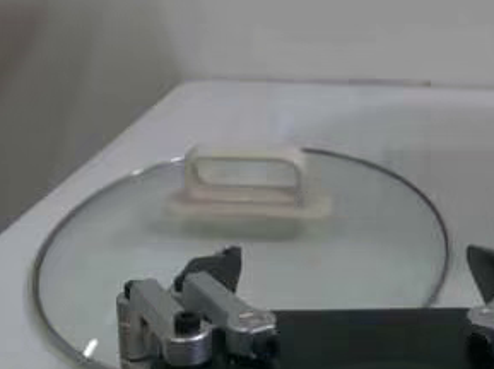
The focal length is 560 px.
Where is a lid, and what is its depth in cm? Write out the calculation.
Location: (334, 228)
Edges: (33, 291), (427, 200)
Span in pixels = sqrt((427 - 33)^2 + (291 - 200)^2) = 404 px
Physical span ≈ 28.4 cm
Depth = focal length * physical span / span in pixels = 560 * 28.4 / 404 = 39.4 cm
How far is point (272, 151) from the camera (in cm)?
37.9
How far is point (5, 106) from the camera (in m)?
0.81
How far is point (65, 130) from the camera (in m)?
0.81
